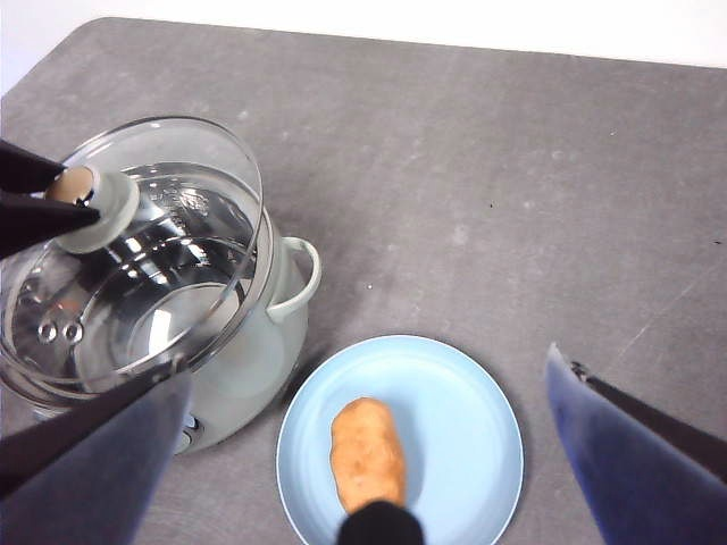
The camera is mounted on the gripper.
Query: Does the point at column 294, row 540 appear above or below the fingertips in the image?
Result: below
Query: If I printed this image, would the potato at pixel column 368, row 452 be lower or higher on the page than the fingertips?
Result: lower
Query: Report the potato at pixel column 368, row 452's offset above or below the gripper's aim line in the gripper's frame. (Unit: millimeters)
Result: down: 196 mm
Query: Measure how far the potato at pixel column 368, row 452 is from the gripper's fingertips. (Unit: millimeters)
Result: 278 mm
